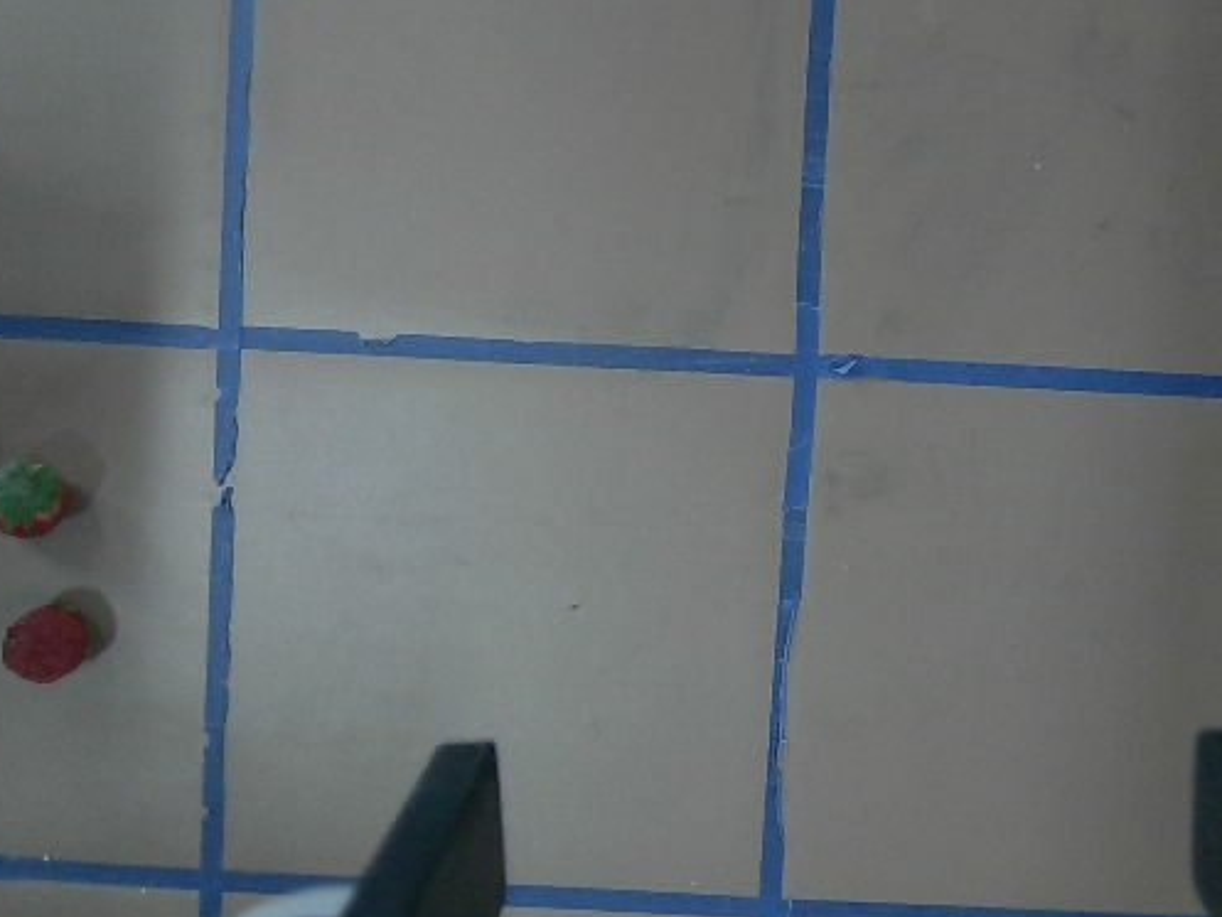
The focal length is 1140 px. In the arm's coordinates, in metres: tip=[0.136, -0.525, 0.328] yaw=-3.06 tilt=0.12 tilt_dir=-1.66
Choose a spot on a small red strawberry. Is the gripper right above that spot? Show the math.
Small red strawberry: at (25, 497)
Spot straight below the gripper: (776, 497)
Offset right in the picture ≈ -0.304 m
Offset up in the picture ≈ 0.011 m
Picture right, in the arm's axes = (cos(yaw), sin(yaw)) = (cos(-3.06), sin(-3.06)) = (-0.997, -0.082)
Picture up, in the arm's axes = (-sin(yaw), cos(yaw)) = (0.082, -0.997)
Move = offset right × picture right + offset up × picture up = -0.304 × (-0.997, -0.082) + 0.011 × (0.082, -0.997) = (0.304, 0.014) m
New position = tip + move = (0.136, -0.525) + (0.304, 0.014) = (0.440, -0.511) m
Distance to move = √(0.304² + 0.014²) = 0.304 m
Lined up (within 0.02 m)? 0.304 ≥ 0.02, so no
